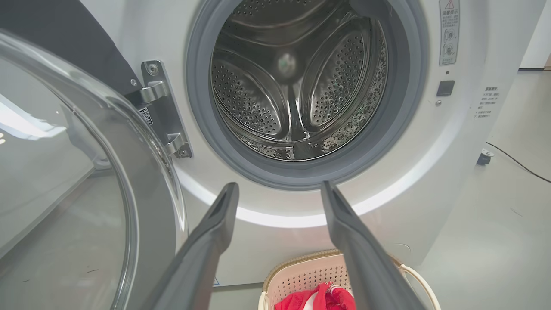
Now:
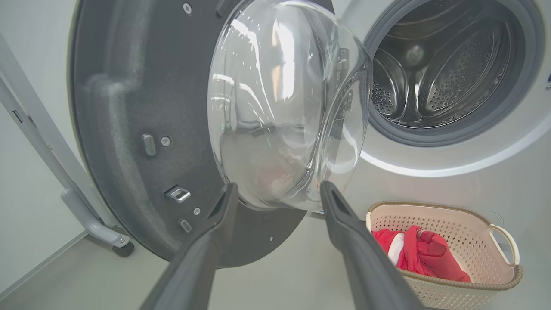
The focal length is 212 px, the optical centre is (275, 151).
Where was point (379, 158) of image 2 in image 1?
[263, 211]
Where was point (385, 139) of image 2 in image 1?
[264, 187]
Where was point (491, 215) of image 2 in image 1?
[398, 245]
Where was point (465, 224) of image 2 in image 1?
hidden
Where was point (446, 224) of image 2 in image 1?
hidden
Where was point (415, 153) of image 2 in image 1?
[305, 198]
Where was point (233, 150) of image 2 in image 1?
out of view
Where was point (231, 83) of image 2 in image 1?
out of view
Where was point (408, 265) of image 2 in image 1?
out of view
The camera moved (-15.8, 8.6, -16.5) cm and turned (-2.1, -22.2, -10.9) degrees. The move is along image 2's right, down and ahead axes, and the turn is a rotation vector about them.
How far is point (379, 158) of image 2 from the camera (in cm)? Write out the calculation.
Same point in image 1: (263, 211)
Lens distortion: small
Corrected for the turn = (263, 211) rotated by (2.1, 22.2, 10.9) degrees = (336, 210)
Disparity in y = 210 − 158 = 52 px
Pixels from centre = 210 − 151 = 59 px
Depth = (focal length × move down − pixels from centre × move ahead) / disparity = (212 × 8.6 − 59 × (-16.5)) / 52 = (1823.2 − (-973.5)) / 52 = 2796.7 / 52 = 53.8 cm
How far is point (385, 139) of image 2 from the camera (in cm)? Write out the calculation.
Same point in image 1: (264, 187)
Lens distortion: small
Corrected for the turn = (264, 187) rotated by (2.1, 22.2, 10.9) degrees = (342, 186)
Disparity in y = 186 − 139 = 47 px
Pixels from centre = 186 − 151 = 35 px
Depth = (focal length × move down − pixels from centre × move ahead) / disparity = (212 × 8.6 − 35 × (-16.5)) / 47 = (1823.2 − (-577.5)) / 47 = 2400.7 / 47 = 51.1 cm
